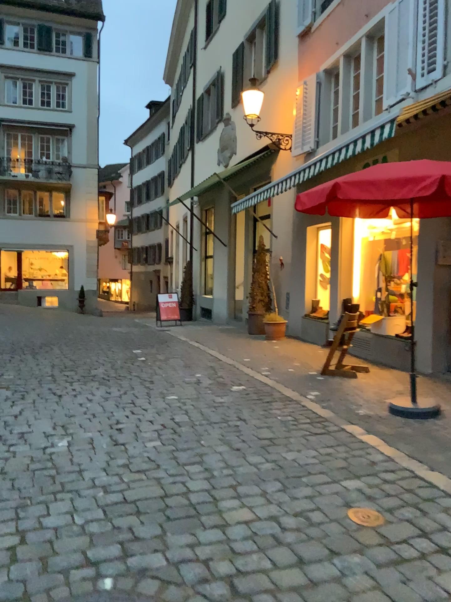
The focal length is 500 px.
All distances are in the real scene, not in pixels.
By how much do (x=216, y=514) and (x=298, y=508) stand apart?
0.45 m

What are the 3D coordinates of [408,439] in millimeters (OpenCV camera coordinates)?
(1380, 1088, 3732)

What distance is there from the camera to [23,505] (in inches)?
101

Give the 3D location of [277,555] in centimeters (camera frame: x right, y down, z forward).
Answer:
(23, 116, 221)

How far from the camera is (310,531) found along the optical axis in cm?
242

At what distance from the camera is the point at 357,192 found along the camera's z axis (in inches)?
149

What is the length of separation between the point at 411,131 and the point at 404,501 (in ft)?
9.31

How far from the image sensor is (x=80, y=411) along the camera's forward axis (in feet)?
14.2

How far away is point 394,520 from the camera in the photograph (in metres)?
2.58

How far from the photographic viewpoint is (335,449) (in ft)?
11.7

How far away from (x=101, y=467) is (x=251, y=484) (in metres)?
0.94

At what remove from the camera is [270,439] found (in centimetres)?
374

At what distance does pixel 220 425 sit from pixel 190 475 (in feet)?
3.45

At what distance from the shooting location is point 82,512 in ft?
8.21

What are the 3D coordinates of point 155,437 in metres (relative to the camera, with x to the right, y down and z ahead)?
(-0.52, 1.07, 3.72)

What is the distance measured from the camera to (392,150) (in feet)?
14.0
